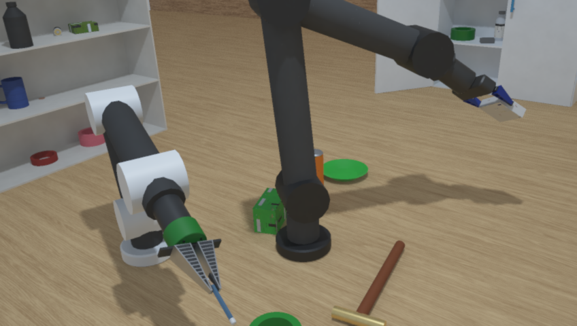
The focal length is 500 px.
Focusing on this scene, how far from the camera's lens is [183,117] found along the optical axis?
2.301 meters

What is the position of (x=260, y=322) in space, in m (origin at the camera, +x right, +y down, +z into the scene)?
(-0.056, 0.325, 1.019)

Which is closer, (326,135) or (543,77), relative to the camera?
(326,135)

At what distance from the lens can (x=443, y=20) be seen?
2477mm

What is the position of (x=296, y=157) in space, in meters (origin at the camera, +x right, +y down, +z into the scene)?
(0.018, -0.012, 1.150)

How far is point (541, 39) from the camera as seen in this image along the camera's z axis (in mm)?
2170

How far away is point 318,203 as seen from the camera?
1191mm

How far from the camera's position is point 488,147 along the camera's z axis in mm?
1833

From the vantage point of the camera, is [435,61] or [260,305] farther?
[435,61]

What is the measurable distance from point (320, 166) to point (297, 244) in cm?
34.6

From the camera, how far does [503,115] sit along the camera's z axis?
4.195 feet

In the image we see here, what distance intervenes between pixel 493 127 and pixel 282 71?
126.9 cm

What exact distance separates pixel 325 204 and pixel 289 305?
249 mm

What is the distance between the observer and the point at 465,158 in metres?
1.755

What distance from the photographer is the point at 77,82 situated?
6.565 feet

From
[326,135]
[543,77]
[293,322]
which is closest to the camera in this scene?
[293,322]

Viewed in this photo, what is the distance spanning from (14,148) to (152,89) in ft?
1.864
